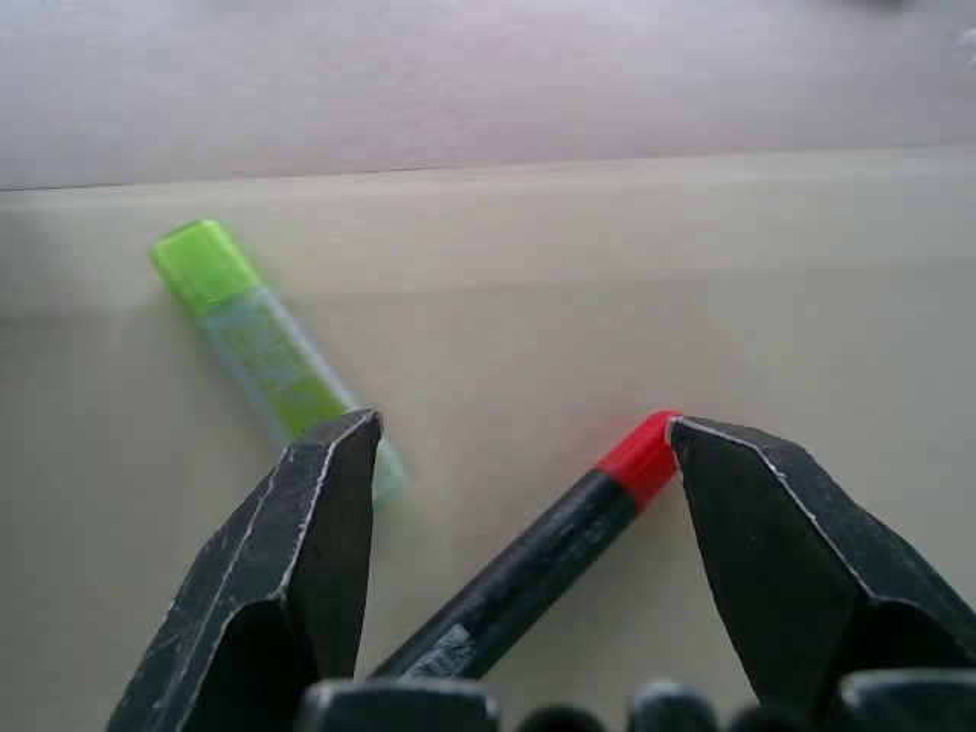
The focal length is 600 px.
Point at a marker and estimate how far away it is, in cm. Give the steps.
Location: (537, 561)
Edges: (518, 536), (566, 587)
Size in pixels = sqrt((566 - 518)^2 + (587 - 536)^2) = 70 px
True size ≈ 1.7 cm
Distance from the camera = focal length * true size / size in pixels = 600 * 1.7 / 70 = 14.6 cm
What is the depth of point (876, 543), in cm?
6.2
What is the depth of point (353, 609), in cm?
7.5
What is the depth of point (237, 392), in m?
0.165
